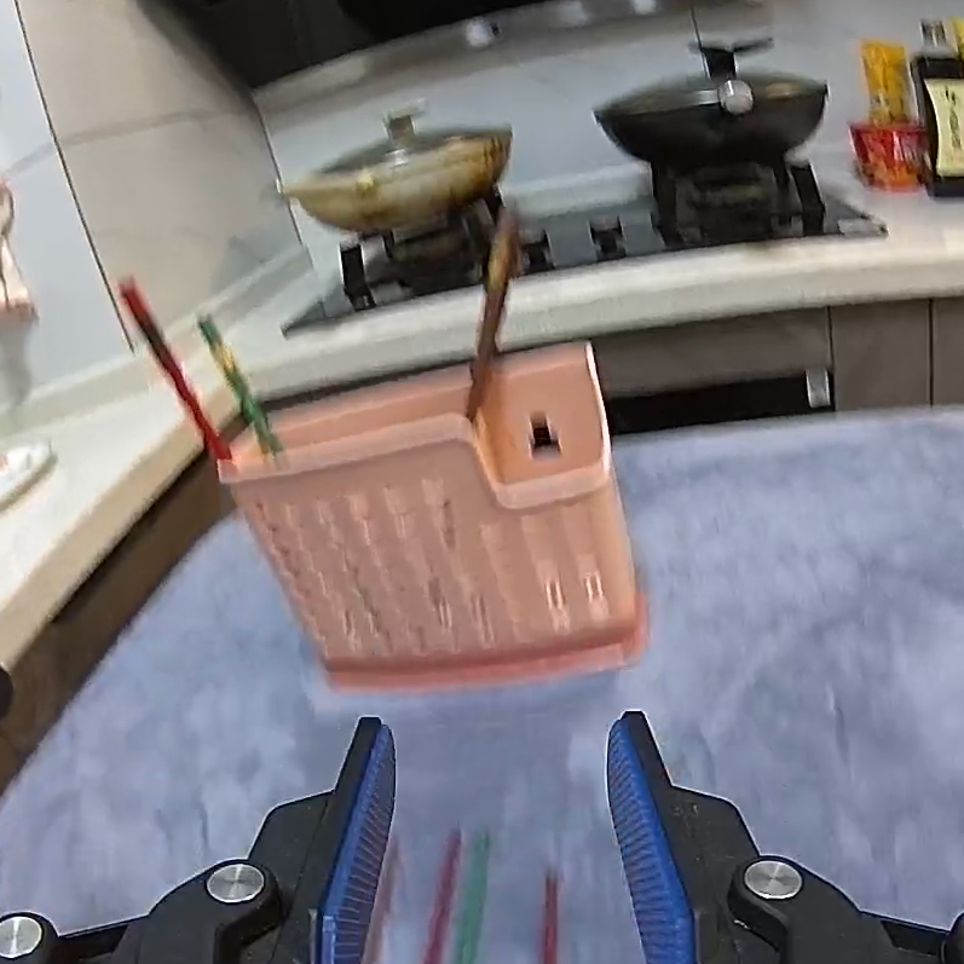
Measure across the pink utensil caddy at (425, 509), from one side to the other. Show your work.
Real span ≈ 16.1 cm
Edges: (400, 381), (460, 684)
Span in pixels = √((460 − 400)² + (684 − 381)²) = 309 px
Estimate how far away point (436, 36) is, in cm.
101.1
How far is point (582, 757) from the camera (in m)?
0.333
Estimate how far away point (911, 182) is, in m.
0.920
